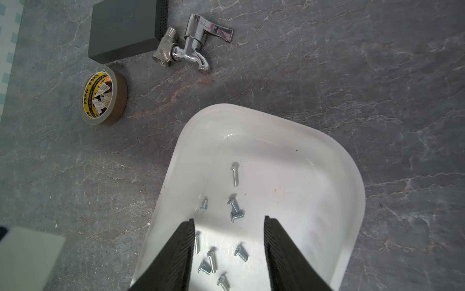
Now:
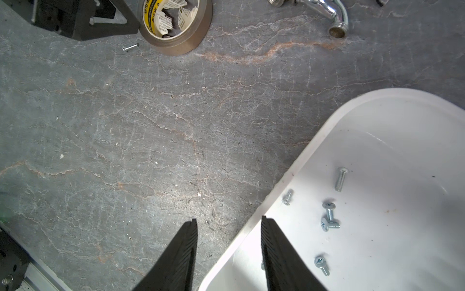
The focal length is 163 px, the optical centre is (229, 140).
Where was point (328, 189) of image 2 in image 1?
[230, 187]
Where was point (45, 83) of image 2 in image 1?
[40, 173]
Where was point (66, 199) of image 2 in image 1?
[62, 260]
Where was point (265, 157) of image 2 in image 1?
hidden
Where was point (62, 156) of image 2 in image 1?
[56, 225]
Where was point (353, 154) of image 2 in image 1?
[239, 153]
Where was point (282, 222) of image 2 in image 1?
[205, 227]
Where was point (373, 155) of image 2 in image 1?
[252, 149]
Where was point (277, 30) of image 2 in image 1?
[172, 82]
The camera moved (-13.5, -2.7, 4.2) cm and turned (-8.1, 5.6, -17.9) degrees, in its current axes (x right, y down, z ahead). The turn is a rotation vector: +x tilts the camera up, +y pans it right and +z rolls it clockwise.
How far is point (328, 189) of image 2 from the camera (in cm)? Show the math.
Match in image 1: (230, 187)
Lens distortion: small
Corrected for the turn = (230, 187) rotated by (8.1, -5.6, 17.9) degrees = (204, 159)
Shift in x = 204 - 328 = -124 px
Pixels from centre = 204 - 229 = -25 px
Depth = (focal length * move right - pixels from centre * move ahead) / shift = (163 * (-13.5) - (-25) * 4.2) / (-124) = (-2200.5 - (-105)) / (-124) = -2095.5 / (-124) = 16.9 cm
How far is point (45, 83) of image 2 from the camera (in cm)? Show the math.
Match in image 1: (40, 173)
Lens distortion: small
Corrected for the turn = (40, 173) rotated by (8.1, -5.6, 17.9) degrees = (-1, 82)
Shift in x = -1 - 45 = -46 px
Pixels from centre = -1 - 229 = -230 px
Depth = (focal length * move right - pixels from centre * move ahead) / shift = (163 * (-13.5) - (-230) * 4.2) / (-46) = (-2200.5 - (-966)) / (-46) = -1234.5 / (-46) = 26.8 cm
